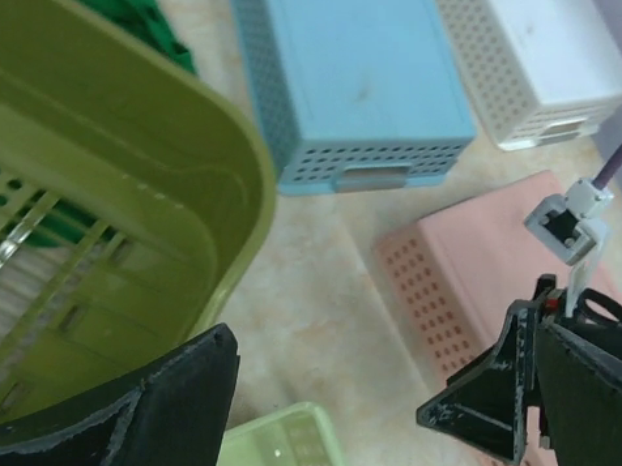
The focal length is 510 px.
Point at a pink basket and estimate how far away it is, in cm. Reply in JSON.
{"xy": [460, 264], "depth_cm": 46.0}
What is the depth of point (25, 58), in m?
0.347
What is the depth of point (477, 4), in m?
0.610
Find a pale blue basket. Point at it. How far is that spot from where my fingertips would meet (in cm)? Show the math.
Where the fingertips would meet: pixel (387, 338), depth ≈ 14.9 cm
Pale blue basket: pixel (361, 107), depth ≈ 46.6 cm
Ahead = object depth - fingertip depth = 46.6 - 14.9 = 31.7 cm
Right of the fingertips ≈ -2.2 cm
Down from the fingertips ≈ -17.0 cm
Total distance = sqrt(ahead^2 + right^2 + down^2) = sqrt(31.7^2 + (-2.2)^2 + (-17.0)^2) = 36.0 cm
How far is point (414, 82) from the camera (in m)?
0.503
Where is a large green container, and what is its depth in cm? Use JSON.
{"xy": [118, 183], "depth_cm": 42.1}
